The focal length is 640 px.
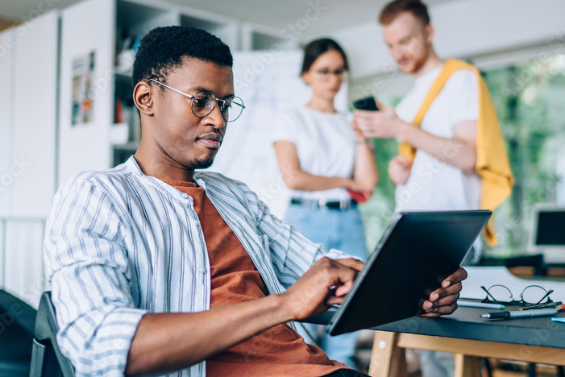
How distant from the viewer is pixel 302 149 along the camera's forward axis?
8.59 feet

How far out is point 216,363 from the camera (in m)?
1.05

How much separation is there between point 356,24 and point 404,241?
15.8 feet

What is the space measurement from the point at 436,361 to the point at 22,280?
3.30 metres

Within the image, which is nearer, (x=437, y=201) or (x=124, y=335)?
(x=124, y=335)

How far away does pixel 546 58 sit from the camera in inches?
183

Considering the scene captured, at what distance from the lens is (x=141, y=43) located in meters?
1.31

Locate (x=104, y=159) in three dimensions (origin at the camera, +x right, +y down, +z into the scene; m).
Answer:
(-1.04, -0.17, 3.79)

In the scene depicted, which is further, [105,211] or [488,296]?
[488,296]

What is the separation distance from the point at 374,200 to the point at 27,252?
2814mm

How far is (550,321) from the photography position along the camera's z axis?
3.33 ft

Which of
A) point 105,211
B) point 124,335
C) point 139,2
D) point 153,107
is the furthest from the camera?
point 139,2

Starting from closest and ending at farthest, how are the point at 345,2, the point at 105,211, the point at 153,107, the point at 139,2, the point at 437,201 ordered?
the point at 105,211 < the point at 153,107 < the point at 437,201 < the point at 139,2 < the point at 345,2

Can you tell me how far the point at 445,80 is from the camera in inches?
91.4

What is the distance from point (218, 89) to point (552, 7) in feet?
12.4

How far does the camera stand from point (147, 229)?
1087mm

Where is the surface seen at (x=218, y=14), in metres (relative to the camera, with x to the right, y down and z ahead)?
(-0.52, -1.43, 5.31)

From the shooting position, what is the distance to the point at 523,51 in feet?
15.0

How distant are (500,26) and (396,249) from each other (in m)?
4.07

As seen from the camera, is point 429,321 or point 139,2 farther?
point 139,2

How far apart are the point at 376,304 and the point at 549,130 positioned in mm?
4451

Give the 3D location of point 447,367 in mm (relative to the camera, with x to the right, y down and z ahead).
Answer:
(578, 628, 2171)

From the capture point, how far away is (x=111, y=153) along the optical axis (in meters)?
3.80
